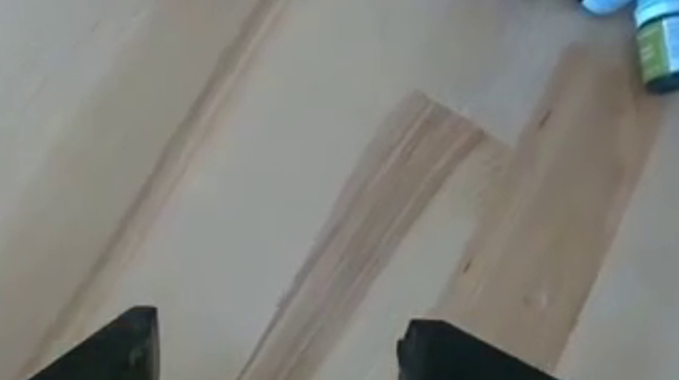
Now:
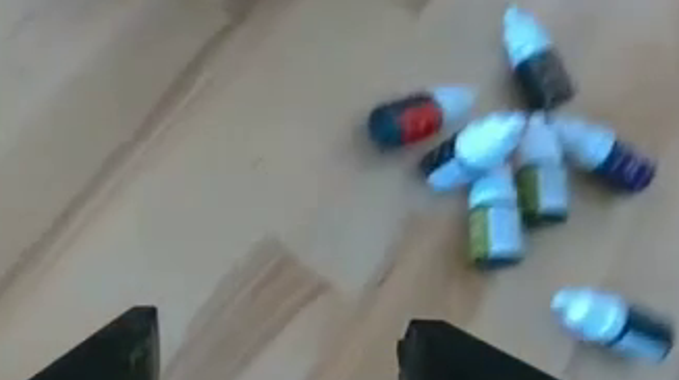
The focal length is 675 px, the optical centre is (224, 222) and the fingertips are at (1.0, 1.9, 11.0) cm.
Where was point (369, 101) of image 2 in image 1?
out of view
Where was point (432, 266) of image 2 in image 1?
[600, 97]
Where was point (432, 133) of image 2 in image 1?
out of view
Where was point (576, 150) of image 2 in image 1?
out of view
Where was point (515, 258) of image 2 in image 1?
out of view
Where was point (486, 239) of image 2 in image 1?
[662, 58]
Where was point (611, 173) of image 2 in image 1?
out of view
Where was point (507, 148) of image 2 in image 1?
out of view
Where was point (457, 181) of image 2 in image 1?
out of view
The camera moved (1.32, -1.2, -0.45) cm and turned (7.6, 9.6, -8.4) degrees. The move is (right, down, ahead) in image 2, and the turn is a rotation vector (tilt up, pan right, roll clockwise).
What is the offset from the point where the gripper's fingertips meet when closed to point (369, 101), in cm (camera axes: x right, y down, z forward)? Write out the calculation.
Same point in image 1: out of view, so can't triangulate
Depth ≈ 29.5 cm
Right of the camera = (x - centre x) * depth / focal length = (369 - 224) * 29.5 / 675 = 6.3 cm
Down from the camera = (y - centre y) * depth / focal length = (101 - 222) * 29.5 / 675 = -5.3 cm
From the fingertips = (right, down, depth) - fingertips = (6.3, -5.3, 29.5) - (1.0, 1.9, 11.0) = (5.3, -7.2, 18.5) cm
Would closing now pinch that exact spot? no
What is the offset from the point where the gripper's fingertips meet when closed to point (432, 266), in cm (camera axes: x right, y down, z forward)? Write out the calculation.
Same point in image 1: (600, 97)
Lens distortion: small
With the camera's turn undone = (600, 97) rotated by (-7.6, -9.6, 8.4) degrees = (467, 237)
Shift in x = 467 - 432 = 35 px
Pixels from centre = 467 - 224 = 243 px
Depth = (focal length * move right - pixels from centre * move ahead) / shift = (675 * 1.32 - 243 * (-0.45)) / 35 = (891 - (-109.35)) / 35 = 1000.35 / 35 = 28.6 cm
Right of the camera = (x - centre x) * depth / focal length = (432 - 224) * 28.6 / 675 = 8.8 cm
Down from the camera = (y - centre y) * depth / focal length = (266 - 222) * 28.6 / 675 = 1.9 cm
From the fingertips = (right, down, depth) - fingertips = (8.8, 1.9, 28.6) - (1.0, 1.9, 11.0) = (7.8, 0.0, 17.6) cm
Would closing now pinch that exact spot? no
